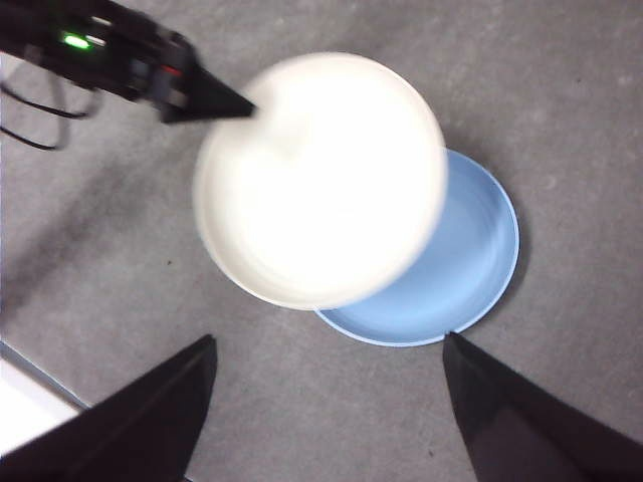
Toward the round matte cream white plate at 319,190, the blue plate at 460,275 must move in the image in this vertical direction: up.
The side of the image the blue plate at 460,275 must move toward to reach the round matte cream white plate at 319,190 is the left.
